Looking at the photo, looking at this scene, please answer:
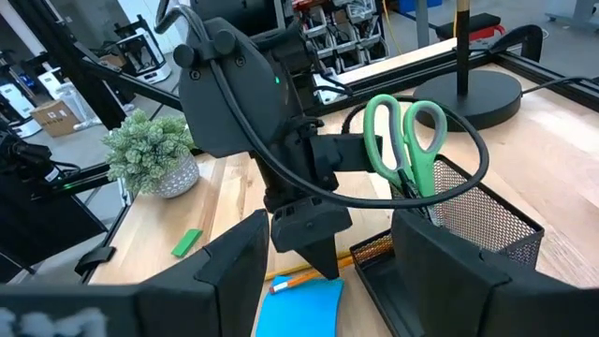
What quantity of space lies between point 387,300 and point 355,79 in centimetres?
52.6

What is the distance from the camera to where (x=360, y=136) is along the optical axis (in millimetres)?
270

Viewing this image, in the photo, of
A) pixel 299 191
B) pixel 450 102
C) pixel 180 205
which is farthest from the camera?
pixel 180 205

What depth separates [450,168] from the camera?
256mm

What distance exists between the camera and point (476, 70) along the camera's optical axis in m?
0.508

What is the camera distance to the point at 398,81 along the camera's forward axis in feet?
1.918

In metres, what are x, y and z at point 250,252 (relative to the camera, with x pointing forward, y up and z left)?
(0.079, -0.021, 0.013)

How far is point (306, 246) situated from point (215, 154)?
124mm

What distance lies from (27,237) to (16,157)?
6.030 feet

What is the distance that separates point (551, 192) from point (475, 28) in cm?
229.1

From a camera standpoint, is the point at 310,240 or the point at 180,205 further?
the point at 180,205

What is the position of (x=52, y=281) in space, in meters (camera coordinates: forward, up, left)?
(1.923, -0.707, 1.590)

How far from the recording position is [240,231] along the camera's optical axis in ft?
0.278

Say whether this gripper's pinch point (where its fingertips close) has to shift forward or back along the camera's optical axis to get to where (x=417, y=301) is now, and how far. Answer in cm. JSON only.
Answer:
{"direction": "back", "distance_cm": 2.2}

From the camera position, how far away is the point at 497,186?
34.4 centimetres

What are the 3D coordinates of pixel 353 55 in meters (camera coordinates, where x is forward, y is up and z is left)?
(2.153, 0.820, -0.373)

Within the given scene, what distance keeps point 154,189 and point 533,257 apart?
48.7 centimetres

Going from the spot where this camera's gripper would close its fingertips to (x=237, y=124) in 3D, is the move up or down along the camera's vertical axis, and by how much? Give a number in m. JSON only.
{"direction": "up", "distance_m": 0.045}

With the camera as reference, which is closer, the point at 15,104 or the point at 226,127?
the point at 226,127

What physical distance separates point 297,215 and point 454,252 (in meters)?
0.143

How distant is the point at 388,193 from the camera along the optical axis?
0.387 m

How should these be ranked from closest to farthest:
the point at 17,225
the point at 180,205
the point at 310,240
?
the point at 310,240
the point at 180,205
the point at 17,225

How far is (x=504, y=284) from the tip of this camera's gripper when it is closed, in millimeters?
59

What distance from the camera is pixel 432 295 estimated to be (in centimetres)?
7.9

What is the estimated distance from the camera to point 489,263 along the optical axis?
6.6cm

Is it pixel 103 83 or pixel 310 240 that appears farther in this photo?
pixel 103 83

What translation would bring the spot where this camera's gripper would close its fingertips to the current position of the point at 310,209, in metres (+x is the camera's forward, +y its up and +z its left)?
(0.103, -0.008, 0.004)
